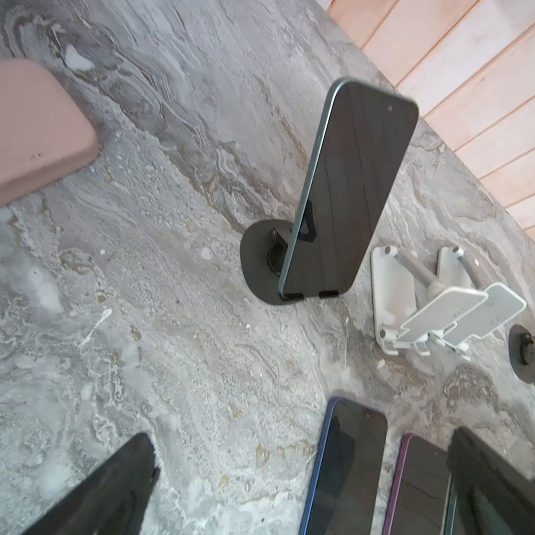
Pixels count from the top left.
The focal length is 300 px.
Q: A puck slides from the phone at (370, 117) horizontally toward the left border of the image. Will it go over the image's central vertical line?
1) yes
2) no
A: 1
Q: A vertical line starts at the photo's centre and slides sideways. To reach a side edge without ever crossing the white stand at (405, 324), which way should it slide, left or right?
1) right
2) left
A: 2
